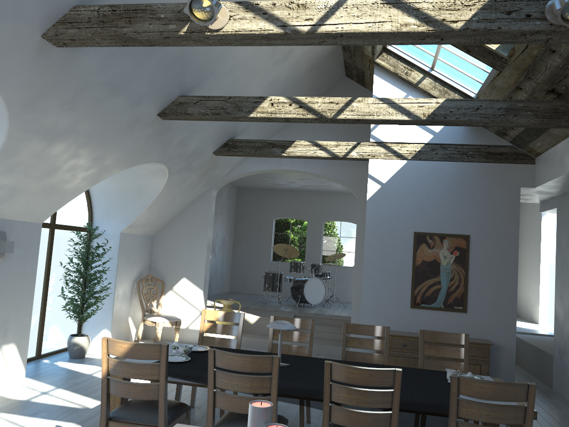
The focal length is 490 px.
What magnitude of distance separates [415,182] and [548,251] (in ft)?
19.3

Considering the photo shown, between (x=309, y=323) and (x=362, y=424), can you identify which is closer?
(x=362, y=424)

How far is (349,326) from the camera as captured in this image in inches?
195

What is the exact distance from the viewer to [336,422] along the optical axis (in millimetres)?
3024

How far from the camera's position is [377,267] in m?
6.87

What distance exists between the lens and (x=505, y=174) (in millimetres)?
6695

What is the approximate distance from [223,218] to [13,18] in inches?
380

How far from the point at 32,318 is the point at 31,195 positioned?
2.18 m

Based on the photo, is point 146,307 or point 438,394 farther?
point 146,307

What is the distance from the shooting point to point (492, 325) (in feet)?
21.5

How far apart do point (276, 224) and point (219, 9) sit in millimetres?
10917

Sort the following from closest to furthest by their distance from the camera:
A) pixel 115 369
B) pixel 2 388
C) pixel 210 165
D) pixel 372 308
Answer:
pixel 115 369
pixel 2 388
pixel 372 308
pixel 210 165

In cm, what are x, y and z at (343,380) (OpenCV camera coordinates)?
(36, 101, 299)

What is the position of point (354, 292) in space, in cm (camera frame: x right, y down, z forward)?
(115, 130, 814)

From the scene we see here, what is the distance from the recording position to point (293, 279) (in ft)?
39.1

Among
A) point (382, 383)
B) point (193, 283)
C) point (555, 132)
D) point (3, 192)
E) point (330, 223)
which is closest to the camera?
point (382, 383)

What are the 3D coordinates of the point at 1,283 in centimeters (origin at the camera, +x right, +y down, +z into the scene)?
(-302, 75, 527)

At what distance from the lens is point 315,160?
8465 mm

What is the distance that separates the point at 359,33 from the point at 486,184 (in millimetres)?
4269

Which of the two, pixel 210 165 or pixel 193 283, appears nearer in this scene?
pixel 210 165

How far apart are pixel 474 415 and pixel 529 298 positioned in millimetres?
9924

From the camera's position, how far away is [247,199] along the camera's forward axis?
13963 millimetres

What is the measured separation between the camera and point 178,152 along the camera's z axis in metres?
6.70
